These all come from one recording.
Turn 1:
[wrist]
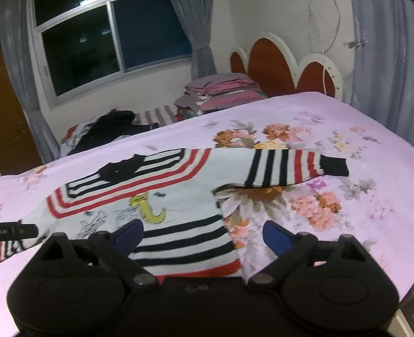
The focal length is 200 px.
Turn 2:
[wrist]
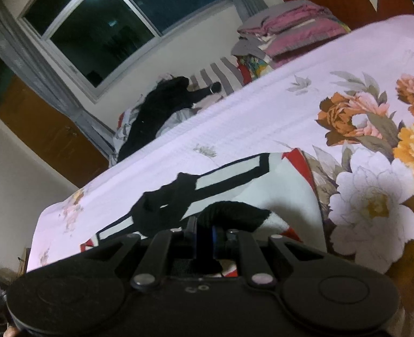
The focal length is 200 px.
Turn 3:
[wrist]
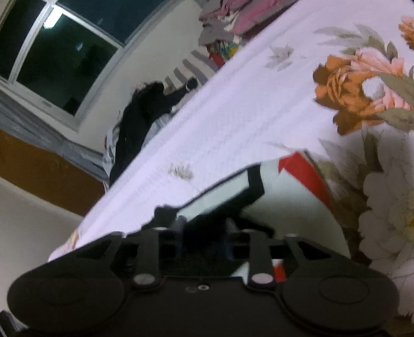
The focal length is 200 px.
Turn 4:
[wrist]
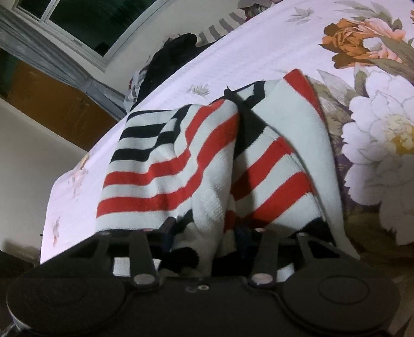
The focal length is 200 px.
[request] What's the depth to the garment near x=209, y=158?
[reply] 0.5 ft
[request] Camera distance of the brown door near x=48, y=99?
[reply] 5.4 ft
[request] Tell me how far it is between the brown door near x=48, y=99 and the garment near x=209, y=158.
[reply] 8.2 ft
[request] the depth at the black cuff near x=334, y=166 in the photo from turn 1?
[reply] 1.4 ft
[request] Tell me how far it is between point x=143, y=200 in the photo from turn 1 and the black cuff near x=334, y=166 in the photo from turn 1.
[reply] 1.5 ft
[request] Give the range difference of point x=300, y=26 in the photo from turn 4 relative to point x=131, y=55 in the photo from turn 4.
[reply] -4.3 ft
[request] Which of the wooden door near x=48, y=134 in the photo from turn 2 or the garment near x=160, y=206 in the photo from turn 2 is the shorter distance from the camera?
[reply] The garment
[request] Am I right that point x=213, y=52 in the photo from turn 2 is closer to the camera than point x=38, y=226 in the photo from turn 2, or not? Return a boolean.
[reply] False
